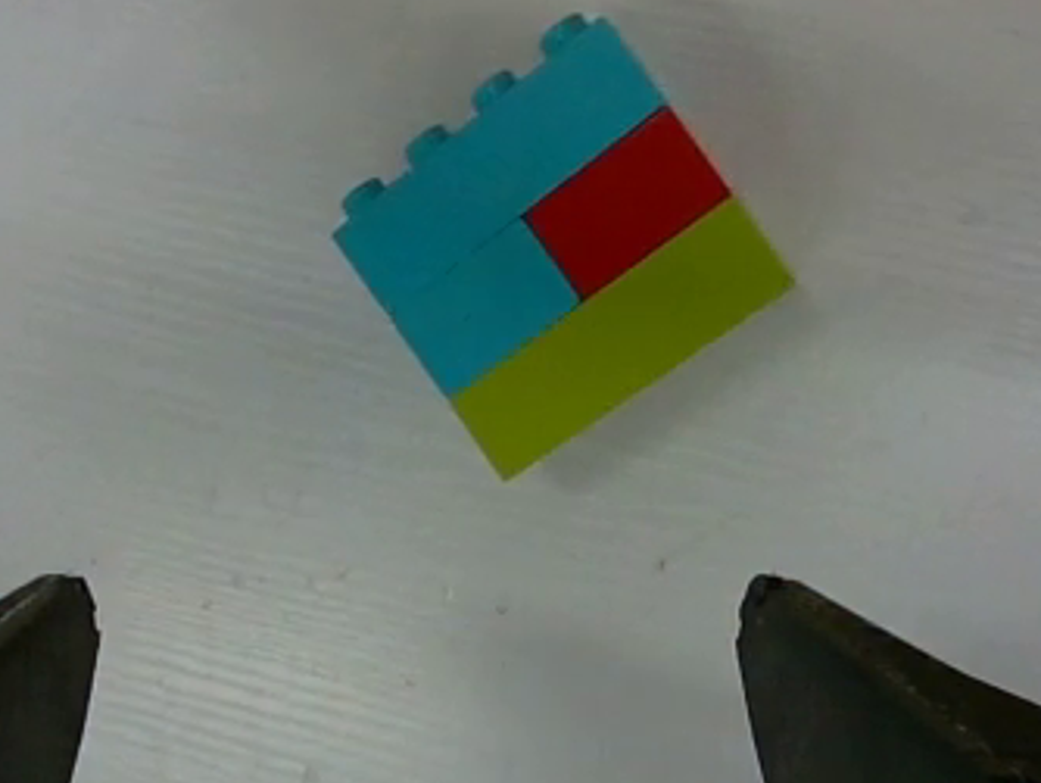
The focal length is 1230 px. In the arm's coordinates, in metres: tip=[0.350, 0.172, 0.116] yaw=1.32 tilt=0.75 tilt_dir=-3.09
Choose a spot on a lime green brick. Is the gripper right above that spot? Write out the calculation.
Lime green brick: pixel (715, 272)
Spot straight below the gripper: (564, 453)
Error right in the image ≈ 0.031 m
Error up in the image ≈ 0.038 m
Image right, in the arm's axes = (cos(yaw), sin(yaw)) = (cos(1.32), sin(1.32)) = (0.248, 0.969)
Image up, in the arm's axes = (-sin(yaw), cos(yaw)) = (-0.969, 0.248)
Move = error right * image right + error up * image up = 0.031 * (0.248, 0.969) + 0.038 * (-0.969, 0.248) = (-0.029, 0.039) m
Goal = tip + move = (0.350, 0.172) + (-0.029, 0.039) = (0.321, 0.211) m
Length of the move = sqrt((-0.029)^2 + 0.039^2) = 0.049 m
Lined up (within 0.02 m)? 0.049 >= 0.02, so no
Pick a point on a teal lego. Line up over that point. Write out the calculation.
Teal lego: pixel (472, 179)
Spot straight below the gripper: (564, 453)
Error right in the image ≈ -0.012 m
Error up in the image ≈ 0.055 m
Image right, in the arm's axes = (cos(yaw), sin(yaw)) = (cos(1.32), sin(1.32)) = (0.248, 0.969)
Image up, in the arm's axes = (-sin(yaw), cos(yaw)) = (-0.969, 0.248)
Move = error right * image right + error up * image up = -0.012 * (0.248, 0.969) + 0.055 * (-0.969, 0.248) = (-0.056, 0.002) m
Goal = tip + move = (0.350, 0.172) + (-0.056, 0.002) = (0.294, 0.174) m
Length of the move = sqrt((-0.056)^2 + 0.002^2) = 0.056 m
Lined up already (within 0.02 m)? 0.056 >= 0.02, so no
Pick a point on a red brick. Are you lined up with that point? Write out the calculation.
Red brick: pixel (652, 185)
Spot straight below the gripper: (564, 453)
Error right in the image ≈ 0.021 m
Error up in the image ≈ 0.053 m
Image right, in the arm's axes = (cos(yaw), sin(yaw)) = (cos(1.32), sin(1.32)) = (0.248, 0.969)
Image up, in the arm's axes = (-sin(yaw), cos(yaw)) = (-0.969, 0.248)
Move = error right * image right + error up * image up = 0.021 * (0.248, 0.969) + 0.053 * (-0.969, 0.248) = (-0.046, 0.033) m
Goal = tip + move = (0.350, 0.172) + (-0.046, 0.033) = (0.304, 0.205) m
Length of the move = sqrt((-0.046)^2 + 0.033^2) = 0.057 m
Lined up (within 0.02 m)? 0.057 >= 0.02, so no
